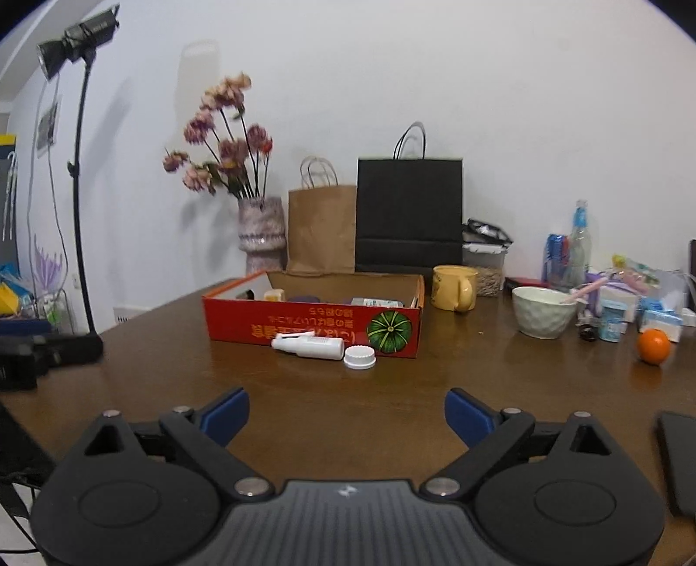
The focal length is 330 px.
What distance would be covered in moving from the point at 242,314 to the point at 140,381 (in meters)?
0.181

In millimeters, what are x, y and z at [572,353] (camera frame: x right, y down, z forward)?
(353, 102, 413)

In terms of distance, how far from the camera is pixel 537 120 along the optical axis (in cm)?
69.8

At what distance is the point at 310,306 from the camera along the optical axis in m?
0.438

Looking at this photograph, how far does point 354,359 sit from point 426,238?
1.433ft

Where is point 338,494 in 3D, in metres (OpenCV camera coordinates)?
(-0.002, 0.038, 0.051)

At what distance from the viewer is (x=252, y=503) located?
0.048 m

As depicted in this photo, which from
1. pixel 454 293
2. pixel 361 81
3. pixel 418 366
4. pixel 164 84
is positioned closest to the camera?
pixel 418 366

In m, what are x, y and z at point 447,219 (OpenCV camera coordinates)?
(0.229, -0.150, 0.723)

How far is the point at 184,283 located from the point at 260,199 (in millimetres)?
523

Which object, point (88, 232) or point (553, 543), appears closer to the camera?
point (553, 543)

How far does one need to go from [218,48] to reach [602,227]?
137.4 centimetres

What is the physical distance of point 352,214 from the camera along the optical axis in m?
0.828

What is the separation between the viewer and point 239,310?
463 millimetres

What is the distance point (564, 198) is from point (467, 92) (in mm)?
388

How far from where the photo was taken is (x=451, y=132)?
2.551 feet

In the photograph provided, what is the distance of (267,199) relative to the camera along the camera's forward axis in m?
0.840

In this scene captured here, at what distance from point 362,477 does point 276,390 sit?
16.3 centimetres

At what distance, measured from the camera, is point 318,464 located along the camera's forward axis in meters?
0.231

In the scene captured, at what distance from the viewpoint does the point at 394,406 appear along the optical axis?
31.5 centimetres

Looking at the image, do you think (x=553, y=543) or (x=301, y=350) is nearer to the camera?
(x=553, y=543)

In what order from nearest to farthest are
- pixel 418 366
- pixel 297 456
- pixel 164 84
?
pixel 297 456
pixel 418 366
pixel 164 84

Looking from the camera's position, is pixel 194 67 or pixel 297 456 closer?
pixel 297 456
